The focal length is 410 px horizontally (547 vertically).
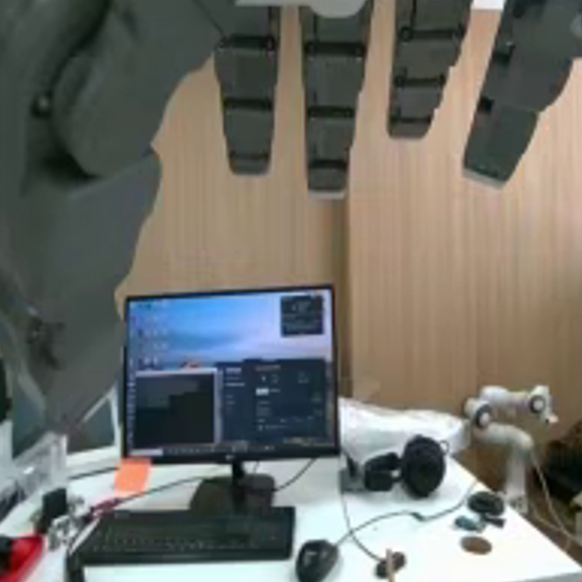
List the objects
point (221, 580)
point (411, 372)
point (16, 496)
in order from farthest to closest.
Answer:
point (411, 372) > point (16, 496) > point (221, 580)

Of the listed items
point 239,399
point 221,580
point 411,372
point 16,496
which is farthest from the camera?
point 411,372

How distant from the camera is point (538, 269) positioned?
277.6 cm

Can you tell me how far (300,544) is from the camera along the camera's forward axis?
83.1 centimetres

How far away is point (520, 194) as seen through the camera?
2.773m

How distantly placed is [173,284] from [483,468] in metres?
2.272

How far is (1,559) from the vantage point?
2.657 ft

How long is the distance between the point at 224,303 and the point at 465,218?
2.046 metres

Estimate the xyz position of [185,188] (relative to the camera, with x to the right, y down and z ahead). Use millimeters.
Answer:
(-690, -508, 2760)

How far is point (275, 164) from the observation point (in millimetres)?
2767

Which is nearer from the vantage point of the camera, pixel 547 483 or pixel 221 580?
pixel 221 580

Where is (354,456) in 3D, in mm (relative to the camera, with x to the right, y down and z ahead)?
(169, 333, 1088)

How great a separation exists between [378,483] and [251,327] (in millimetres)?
428

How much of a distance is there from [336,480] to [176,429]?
423 mm

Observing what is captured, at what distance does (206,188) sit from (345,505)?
2117mm

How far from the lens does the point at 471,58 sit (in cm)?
263.3

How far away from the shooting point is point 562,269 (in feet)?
9.140

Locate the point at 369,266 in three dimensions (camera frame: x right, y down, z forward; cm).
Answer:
(49.0, -11.3, 255.9)

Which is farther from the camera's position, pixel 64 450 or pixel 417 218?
pixel 417 218

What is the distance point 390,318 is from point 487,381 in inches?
31.87

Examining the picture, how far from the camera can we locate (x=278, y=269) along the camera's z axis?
2.770 meters

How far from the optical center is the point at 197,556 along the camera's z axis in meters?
0.801
